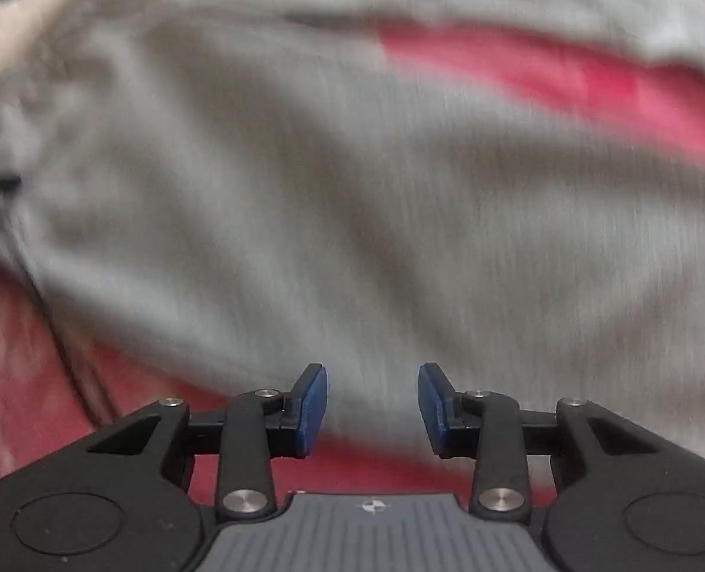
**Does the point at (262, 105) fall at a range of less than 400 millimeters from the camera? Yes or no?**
yes

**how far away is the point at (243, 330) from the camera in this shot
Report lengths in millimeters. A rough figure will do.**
218 millimeters

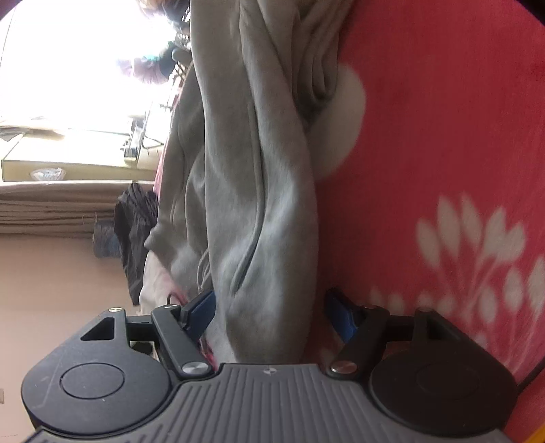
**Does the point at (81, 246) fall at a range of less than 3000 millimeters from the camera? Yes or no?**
yes

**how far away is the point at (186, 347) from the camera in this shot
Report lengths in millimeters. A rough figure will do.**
68 millimeters

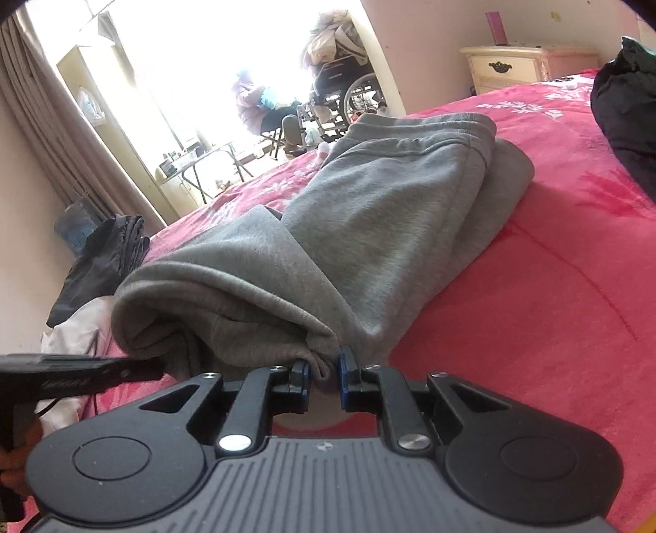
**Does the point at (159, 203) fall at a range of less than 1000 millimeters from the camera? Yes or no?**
no

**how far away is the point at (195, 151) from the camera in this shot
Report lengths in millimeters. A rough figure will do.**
1727 millimeters

